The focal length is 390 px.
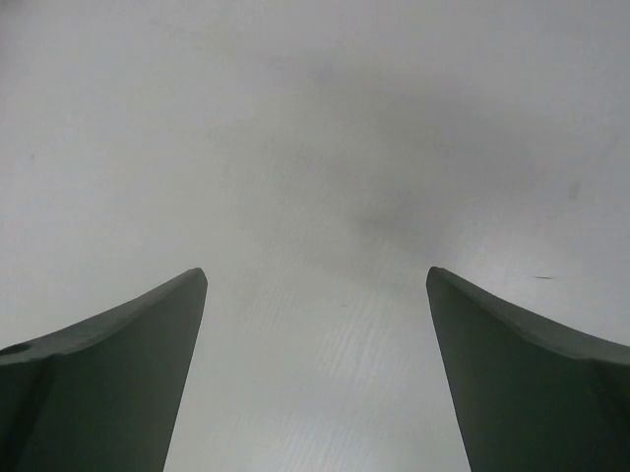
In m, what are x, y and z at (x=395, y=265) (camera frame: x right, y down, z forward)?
(0.063, 0.034, 0.331)

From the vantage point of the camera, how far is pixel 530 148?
310 millimetres

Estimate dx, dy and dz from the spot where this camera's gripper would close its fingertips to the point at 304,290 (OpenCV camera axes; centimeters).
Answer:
(-1.4, 4.1, 20.3)

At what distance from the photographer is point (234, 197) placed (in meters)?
0.364

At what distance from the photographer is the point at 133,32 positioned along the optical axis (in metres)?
0.384

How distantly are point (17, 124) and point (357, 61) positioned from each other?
0.390 metres

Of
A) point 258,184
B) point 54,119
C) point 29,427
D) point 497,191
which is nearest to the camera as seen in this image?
point 29,427

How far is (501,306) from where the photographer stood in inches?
4.08

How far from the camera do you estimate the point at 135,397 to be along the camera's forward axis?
0.095 m

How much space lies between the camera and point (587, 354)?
69 millimetres

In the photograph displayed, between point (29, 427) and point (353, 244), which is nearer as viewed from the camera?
point (29, 427)

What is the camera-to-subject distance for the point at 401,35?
1.064 feet

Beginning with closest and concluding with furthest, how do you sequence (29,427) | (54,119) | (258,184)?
(29,427) → (258,184) → (54,119)

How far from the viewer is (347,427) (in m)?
0.355

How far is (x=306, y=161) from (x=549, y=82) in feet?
0.666

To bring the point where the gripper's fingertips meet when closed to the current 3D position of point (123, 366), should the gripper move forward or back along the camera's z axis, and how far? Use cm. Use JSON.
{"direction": "back", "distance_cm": 6.0}

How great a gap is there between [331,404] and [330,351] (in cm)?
5.3

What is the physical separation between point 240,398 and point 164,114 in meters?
0.291

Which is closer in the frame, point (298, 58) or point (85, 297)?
point (298, 58)

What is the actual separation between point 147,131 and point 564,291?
0.406 metres

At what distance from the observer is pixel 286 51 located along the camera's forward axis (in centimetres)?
34.4

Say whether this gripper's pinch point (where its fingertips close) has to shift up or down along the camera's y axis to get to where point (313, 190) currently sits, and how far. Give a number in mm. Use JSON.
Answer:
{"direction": "up", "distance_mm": 50}

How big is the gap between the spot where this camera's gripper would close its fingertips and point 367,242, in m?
0.190

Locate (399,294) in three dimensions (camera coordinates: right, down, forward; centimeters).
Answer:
(6.7, 5.9, 33.3)

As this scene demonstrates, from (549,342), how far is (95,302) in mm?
453

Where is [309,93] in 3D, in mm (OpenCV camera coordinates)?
(-11, -116, 340)

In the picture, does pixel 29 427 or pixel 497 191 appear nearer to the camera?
pixel 29 427
